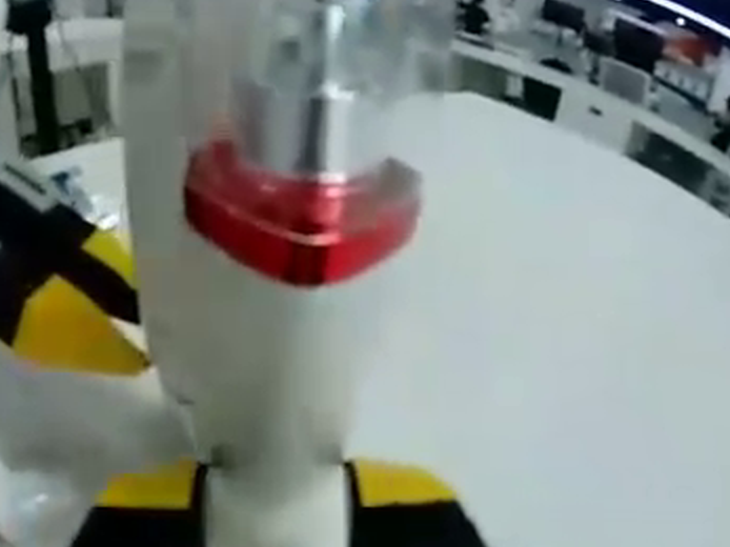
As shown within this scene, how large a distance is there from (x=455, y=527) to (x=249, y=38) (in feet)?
0.32

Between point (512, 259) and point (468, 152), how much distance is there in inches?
9.79

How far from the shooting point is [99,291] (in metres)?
0.15

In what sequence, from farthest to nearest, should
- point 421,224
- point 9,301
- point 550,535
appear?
point 421,224, point 550,535, point 9,301

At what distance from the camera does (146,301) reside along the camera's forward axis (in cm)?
12.4

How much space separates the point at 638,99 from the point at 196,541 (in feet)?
11.40

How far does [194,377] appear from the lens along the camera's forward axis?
9.5 centimetres

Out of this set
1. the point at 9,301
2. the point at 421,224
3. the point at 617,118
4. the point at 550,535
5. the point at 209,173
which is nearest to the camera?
the point at 209,173

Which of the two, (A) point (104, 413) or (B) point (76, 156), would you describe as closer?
(A) point (104, 413)

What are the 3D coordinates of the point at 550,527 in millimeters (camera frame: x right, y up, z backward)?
(85, -107, -155)

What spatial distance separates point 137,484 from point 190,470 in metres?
0.01

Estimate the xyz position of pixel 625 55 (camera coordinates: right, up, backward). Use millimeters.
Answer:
(2696, 2058, -3394)

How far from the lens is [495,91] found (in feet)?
9.57

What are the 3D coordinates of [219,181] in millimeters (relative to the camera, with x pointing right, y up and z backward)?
(-23, 15, -67)

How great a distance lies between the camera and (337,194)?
6.5cm

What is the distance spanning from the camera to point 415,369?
0.721 ft

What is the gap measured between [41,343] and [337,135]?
0.12 m

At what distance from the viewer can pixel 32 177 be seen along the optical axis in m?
0.14

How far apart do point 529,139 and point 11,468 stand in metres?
0.74

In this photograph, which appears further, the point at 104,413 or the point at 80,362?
the point at 104,413

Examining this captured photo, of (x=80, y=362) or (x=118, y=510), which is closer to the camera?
(x=118, y=510)

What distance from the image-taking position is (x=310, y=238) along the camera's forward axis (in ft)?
0.20

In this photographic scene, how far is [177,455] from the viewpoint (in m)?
0.15
